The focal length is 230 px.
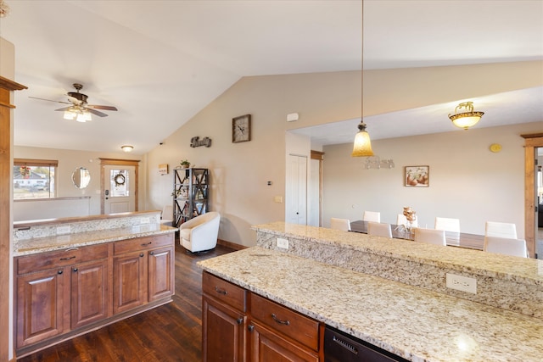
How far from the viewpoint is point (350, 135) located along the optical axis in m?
5.02

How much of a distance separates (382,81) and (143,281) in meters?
3.95

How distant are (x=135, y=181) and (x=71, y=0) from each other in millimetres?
6504

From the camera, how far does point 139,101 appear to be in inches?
202

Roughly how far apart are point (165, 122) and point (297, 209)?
447 centimetres

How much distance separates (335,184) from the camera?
6484mm

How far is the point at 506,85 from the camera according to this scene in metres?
2.48

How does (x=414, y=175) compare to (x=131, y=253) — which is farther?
(x=414, y=175)

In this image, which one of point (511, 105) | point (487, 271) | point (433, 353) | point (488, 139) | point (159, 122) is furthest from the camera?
point (159, 122)

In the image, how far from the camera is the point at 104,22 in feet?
10.1

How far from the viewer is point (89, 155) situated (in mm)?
7297

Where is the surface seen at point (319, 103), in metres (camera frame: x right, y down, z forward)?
(0.80, -1.31, 3.88)

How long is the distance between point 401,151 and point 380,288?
492 centimetres

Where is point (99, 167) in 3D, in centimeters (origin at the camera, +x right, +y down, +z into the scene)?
(-556, -44, 749)

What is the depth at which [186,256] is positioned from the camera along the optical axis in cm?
464

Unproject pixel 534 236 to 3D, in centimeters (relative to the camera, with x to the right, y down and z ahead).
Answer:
(441, 93, 389)

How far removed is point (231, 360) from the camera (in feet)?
4.77

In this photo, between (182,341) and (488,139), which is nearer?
(182,341)

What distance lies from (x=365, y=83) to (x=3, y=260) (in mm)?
4207

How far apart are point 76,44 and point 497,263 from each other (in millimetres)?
5118

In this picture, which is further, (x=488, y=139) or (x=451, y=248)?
(x=488, y=139)

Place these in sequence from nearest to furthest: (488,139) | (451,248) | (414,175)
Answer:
(451,248)
(488,139)
(414,175)

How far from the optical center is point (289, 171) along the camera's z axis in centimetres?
443
